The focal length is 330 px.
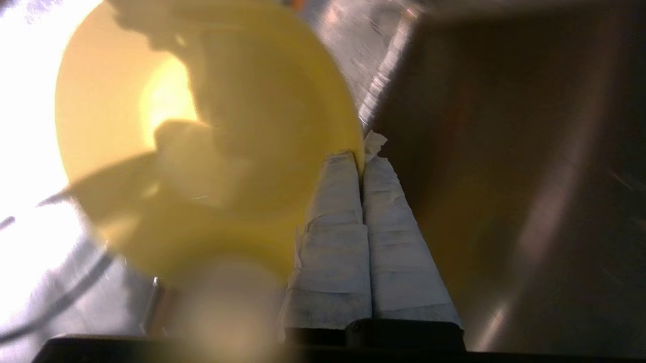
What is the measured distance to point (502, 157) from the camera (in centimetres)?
17.1

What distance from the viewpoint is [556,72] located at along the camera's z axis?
0.160m

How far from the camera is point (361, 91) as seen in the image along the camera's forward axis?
240mm

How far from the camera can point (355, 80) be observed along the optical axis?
0.233 m

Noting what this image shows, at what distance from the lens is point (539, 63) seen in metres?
0.162
